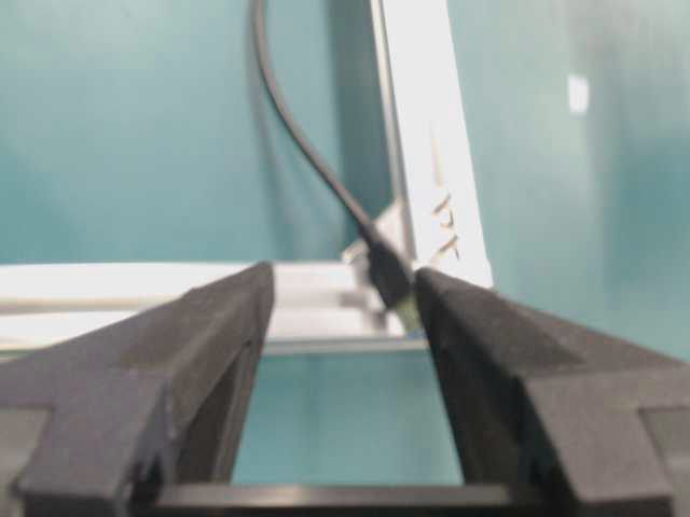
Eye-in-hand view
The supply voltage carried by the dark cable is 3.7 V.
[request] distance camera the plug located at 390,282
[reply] 0.260 meters
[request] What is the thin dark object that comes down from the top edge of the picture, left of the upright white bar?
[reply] It is a dark cable that leads down to a connector-like end between the gripper fingers.
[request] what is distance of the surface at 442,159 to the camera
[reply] 0.290 meters
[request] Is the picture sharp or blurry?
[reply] Somewhat blurry and soft
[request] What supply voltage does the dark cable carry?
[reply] 3.7 V
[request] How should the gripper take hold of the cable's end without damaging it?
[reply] Close gently on the thicker, stiff part at the end and avoid yanking on the thin cord.
